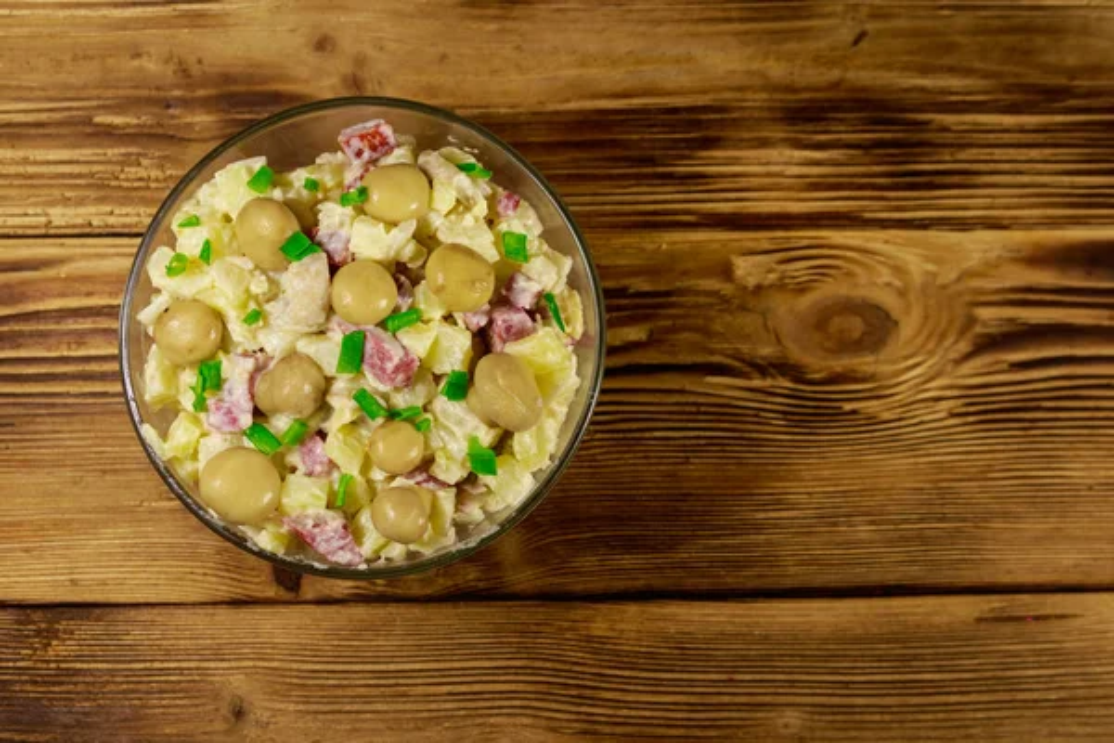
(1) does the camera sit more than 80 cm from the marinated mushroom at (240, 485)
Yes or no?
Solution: no
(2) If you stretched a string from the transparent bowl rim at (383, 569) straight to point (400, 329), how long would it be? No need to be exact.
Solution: approx. 8 cm
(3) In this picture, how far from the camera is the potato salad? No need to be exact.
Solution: approx. 50 cm
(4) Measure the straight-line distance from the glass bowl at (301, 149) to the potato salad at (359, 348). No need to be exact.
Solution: approx. 10 cm
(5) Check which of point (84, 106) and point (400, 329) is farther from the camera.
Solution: point (84, 106)
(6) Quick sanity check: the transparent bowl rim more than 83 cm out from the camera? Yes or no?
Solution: no
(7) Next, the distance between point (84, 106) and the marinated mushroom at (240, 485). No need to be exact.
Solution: approx. 18 cm
